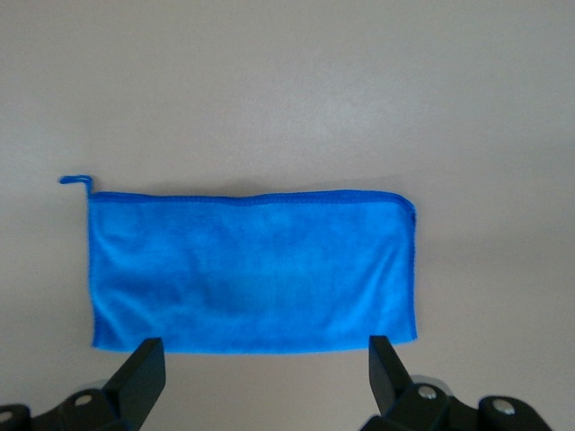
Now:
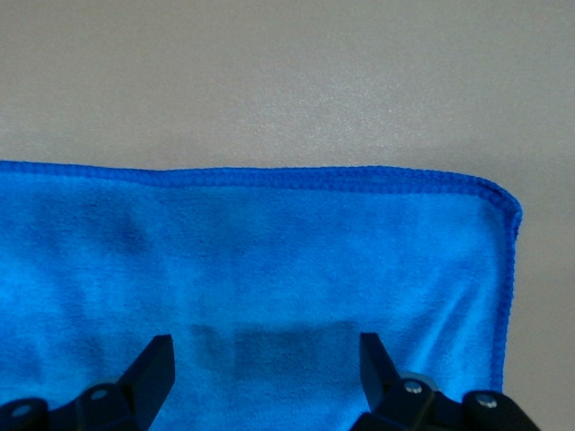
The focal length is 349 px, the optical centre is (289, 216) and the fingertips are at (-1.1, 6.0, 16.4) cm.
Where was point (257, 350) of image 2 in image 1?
[287, 285]
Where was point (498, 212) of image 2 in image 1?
[404, 210]
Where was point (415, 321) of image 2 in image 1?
[367, 267]
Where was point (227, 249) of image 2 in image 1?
[271, 234]
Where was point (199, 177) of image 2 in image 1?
[257, 200]
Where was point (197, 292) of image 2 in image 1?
[257, 256]
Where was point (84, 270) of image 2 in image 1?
[198, 248]
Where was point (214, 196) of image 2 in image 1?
[264, 208]
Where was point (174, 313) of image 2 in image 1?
[244, 268]
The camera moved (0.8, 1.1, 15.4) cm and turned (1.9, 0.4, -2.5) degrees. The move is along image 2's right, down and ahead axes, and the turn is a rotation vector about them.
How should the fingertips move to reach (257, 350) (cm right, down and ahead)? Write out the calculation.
Match in image 1: (287, 285)
Lens distortion: small
Without the rotation = (287, 285) rotated by (-1.9, -0.4, 2.5) degrees = (281, 297)
Shift in y = 297 - 350 = -53 px
Pixels from centre = 297 - 216 = 81 px
Depth = (focal length × move down - pixels from centre × move ahead) / shift = (349 × 1.1 - 81 × 15.4) / (-53) = (383.9 - 1247.4) / (-53) = -863.5 / (-53) = 16.3 cm
Right of the camera = (x - centre x) × depth / focal length = (257 - 289) × 16.3 / 349 = -1.5 cm
Down from the camera = (y - centre y) × depth / focal length = (350 - 216) × 16.3 / 349 = 6.3 cm
From the fingertips = (right, down, depth) - fingertips = (-1.5, 6.3, 16.3) - (-1.1, 6.0, 16.4) = (-0.4, 0.3, -0.1) cm
Between the fingers? yes
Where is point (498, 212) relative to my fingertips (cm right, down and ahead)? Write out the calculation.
Match in image 1: (404, 210)
Lens distortion: small
Without the rotation = (404, 210) rotated by (-1.9, -0.4, 2.5) degrees = (401, 227)
Shift in x = 401 - 498 = -97 px
Pixels from centre = 401 - 289 = 112 px
Depth = (focal length × move right - pixels from centre × move ahead) / shift = (349 × 0.8 - 112 × 15.4) / (-97) = (279.2 - 1724.8) / (-97) = -1445.6 / (-97) = 14.9 cm
Right of the camera = (x - centre x) × depth / focal length = (498 - 289) × 14.9 / 349 = 8.9 cm
Down from the camera = (y - centre y) × depth / focal length = (212 - 216) × 14.9 / 349 = -0.2 cm
From the fingertips = (right, down, depth) - fingertips = (8.9, -0.2, 14.9) - (-1.1, 6.0, 16.4) = (10.0, -6.2, -1.5) cm
Between the fingers? no
